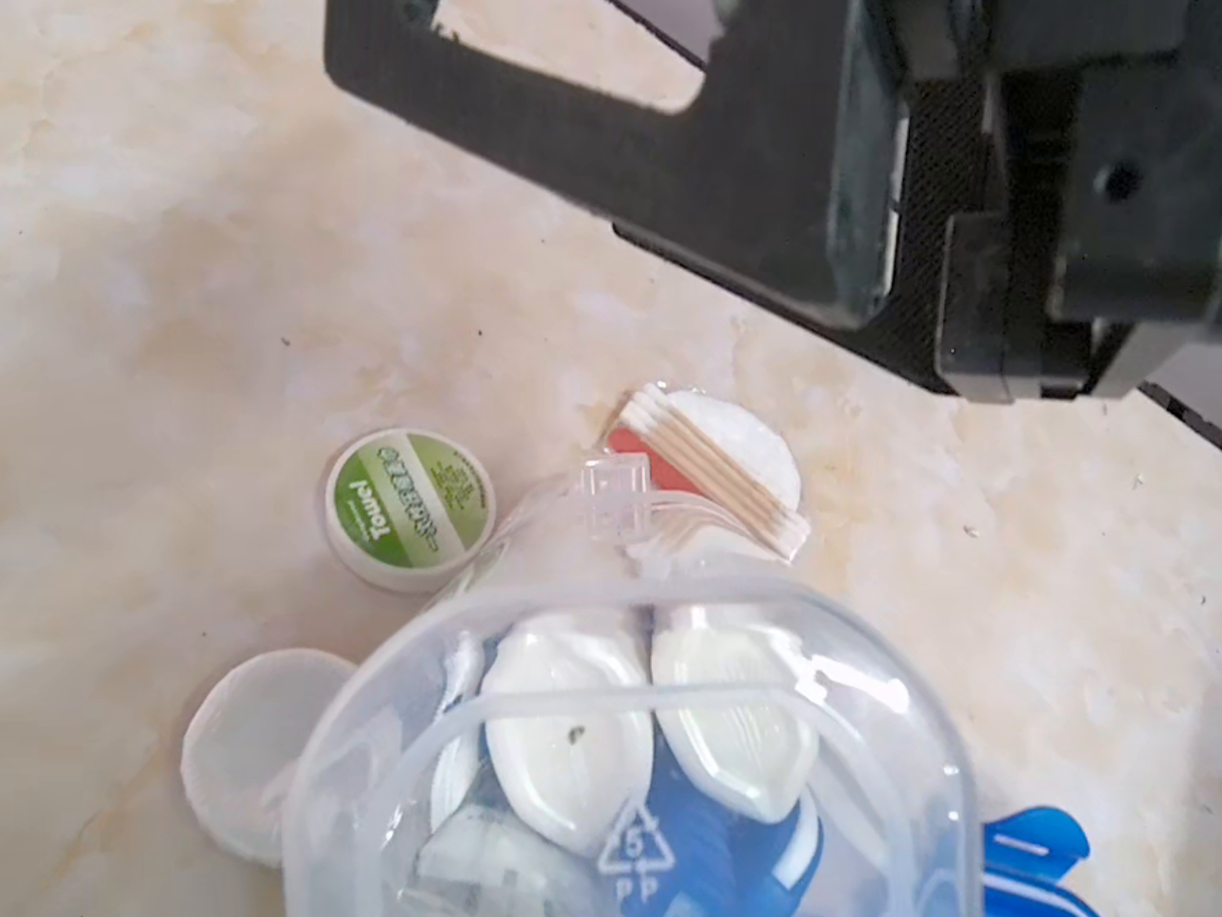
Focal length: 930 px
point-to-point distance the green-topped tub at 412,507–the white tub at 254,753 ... 0.077 meters
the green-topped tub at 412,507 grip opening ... 0.047 meters
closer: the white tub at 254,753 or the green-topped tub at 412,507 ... the white tub
